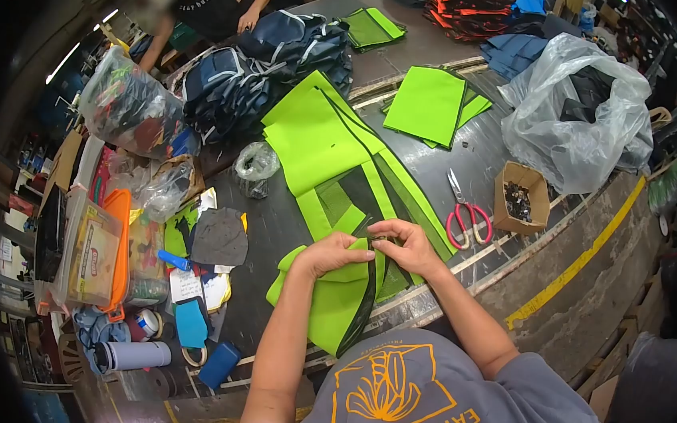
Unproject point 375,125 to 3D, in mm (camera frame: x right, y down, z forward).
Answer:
(97, -236, 634)

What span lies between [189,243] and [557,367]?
1824 millimetres

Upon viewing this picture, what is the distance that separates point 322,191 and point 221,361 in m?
0.48

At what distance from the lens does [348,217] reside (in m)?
0.53

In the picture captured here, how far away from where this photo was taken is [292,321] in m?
0.38

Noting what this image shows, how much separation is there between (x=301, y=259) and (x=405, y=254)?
0.19 metres

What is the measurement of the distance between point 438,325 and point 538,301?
1007mm

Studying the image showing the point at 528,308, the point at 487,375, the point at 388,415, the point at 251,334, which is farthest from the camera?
the point at 528,308

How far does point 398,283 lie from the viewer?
477 mm

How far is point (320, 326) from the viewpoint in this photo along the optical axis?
46.9 centimetres

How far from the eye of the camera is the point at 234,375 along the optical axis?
46.7cm

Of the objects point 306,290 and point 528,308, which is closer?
point 306,290

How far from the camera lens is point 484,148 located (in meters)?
0.55

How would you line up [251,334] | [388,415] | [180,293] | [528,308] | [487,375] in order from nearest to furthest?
[388,415]
[487,375]
[251,334]
[180,293]
[528,308]

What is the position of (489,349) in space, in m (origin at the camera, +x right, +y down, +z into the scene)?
(0.263, 0.242, 0.318)

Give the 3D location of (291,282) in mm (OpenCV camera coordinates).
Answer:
(-82, 122, 407)

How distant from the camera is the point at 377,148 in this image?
55.0cm

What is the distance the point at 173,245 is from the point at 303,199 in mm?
433

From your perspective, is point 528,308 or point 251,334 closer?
point 251,334

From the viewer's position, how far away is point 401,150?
1.946 feet

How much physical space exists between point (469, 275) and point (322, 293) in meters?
0.32

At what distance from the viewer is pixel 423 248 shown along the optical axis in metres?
0.41

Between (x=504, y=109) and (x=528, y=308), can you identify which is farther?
(x=528, y=308)
